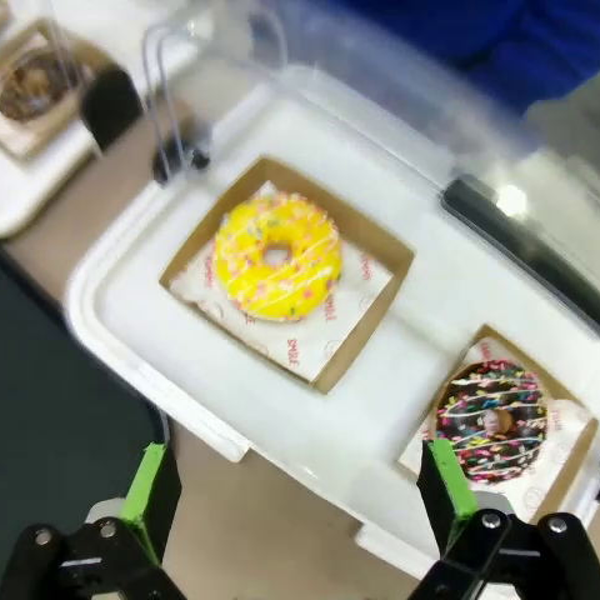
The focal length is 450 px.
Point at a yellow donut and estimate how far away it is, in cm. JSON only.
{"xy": [273, 221], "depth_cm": 31.7}
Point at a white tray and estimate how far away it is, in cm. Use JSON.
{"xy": [340, 440], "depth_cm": 32.4}
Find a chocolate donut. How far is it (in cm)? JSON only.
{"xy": [493, 406], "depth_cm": 30.8}
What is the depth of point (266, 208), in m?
0.319
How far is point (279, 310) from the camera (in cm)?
31.0
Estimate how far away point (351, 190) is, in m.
0.376
